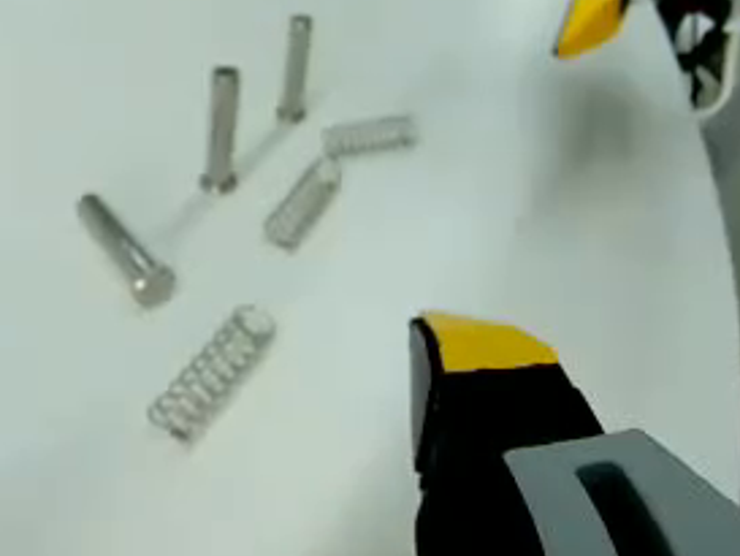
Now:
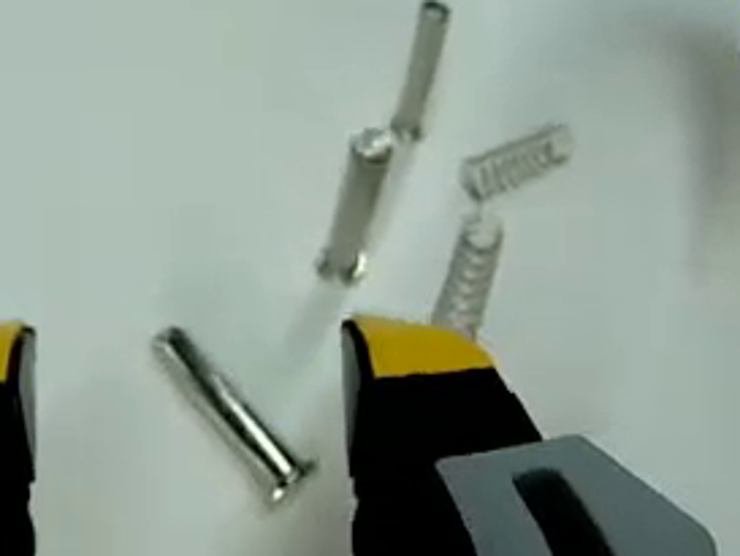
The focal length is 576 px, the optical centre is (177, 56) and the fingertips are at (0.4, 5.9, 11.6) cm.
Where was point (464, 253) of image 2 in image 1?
[307, 184]
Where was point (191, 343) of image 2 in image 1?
[102, 203]
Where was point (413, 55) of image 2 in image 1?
[289, 56]
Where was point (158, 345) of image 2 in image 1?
[81, 204]
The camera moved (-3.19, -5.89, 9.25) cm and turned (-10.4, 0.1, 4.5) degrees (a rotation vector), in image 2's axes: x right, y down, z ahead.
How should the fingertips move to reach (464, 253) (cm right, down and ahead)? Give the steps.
In image 1: (307, 184)
Lens distortion: too large to triangulate
Depth ≈ 16.4 cm
Right of the camera ≈ 9.4 cm
Down from the camera ≈ 6.4 cm
Offset = (right, down, depth) − fingertips = (9.4, 6.4, 16.4) − (0.4, 5.9, 11.6) = (9.0, 0.5, 4.8) cm
Between the fingers? no
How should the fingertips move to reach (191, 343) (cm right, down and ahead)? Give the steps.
In image 1: (102, 203)
Lens distortion: too large to triangulate
Depth ≈ 14.8 cm
Right of the camera ≈ 0.4 cm
Down from the camera ≈ 8.1 cm
Offset = (right, down, depth) − fingertips = (0.4, 8.1, 14.8) − (0.4, 5.9, 11.6) = (0.0, 2.2, 3.2) cm
Between the fingers? no
